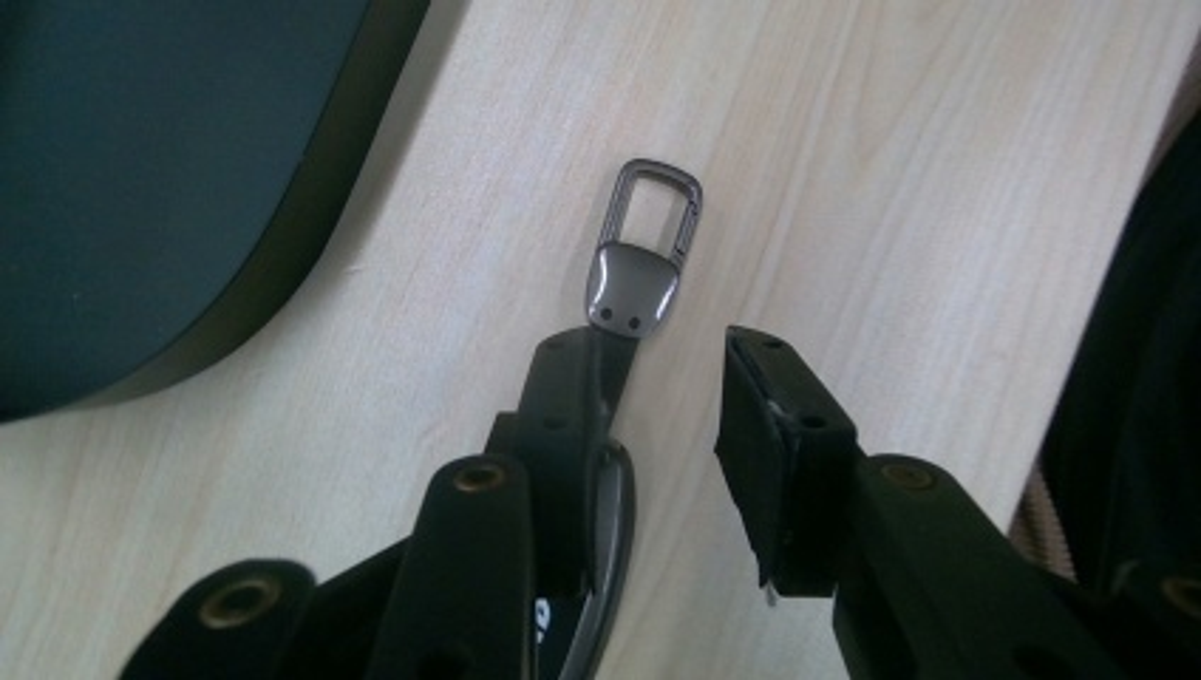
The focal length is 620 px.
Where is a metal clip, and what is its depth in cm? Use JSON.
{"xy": [635, 276], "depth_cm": 14.4}
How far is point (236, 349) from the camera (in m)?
0.146
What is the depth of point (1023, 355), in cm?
15.9
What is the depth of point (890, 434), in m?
0.157
